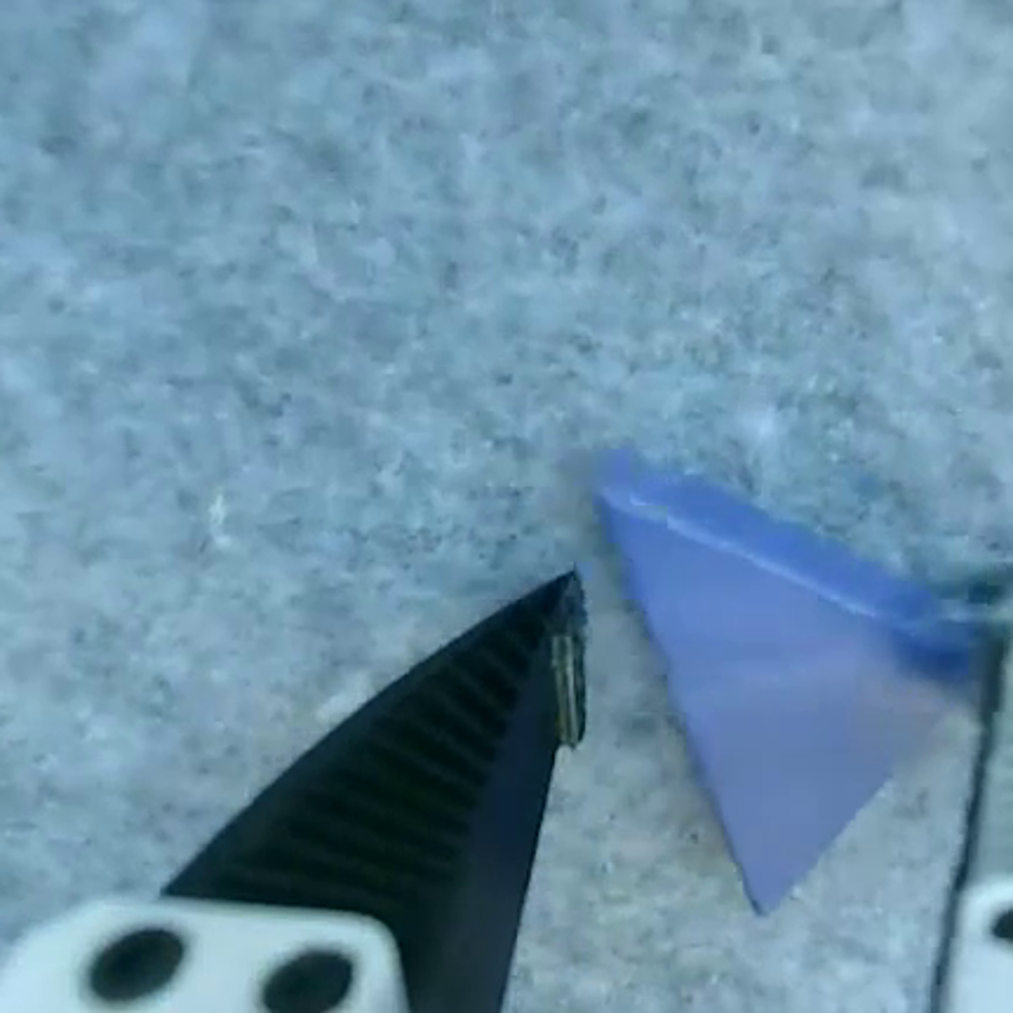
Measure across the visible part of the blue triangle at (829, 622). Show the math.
True size ≈ 3.0 cm
Opposite edges: (668, 688), (927, 583)
Size in pixels = √((927 − 668)² + (688 − 583)²) = 279 px
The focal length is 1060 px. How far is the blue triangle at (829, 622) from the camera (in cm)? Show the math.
Distance = focal length × true size ÷ size in pixels = 1060 × 3.0 ÷ 279 = 11.4 cm
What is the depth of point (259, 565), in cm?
11.5
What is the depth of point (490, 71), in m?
0.09
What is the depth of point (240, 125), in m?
0.09
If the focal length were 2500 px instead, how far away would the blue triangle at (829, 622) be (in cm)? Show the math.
Distance = focal length × true size ÷ size in pixels = 2500 × 3.0 ÷ 279 = 26.9 cm
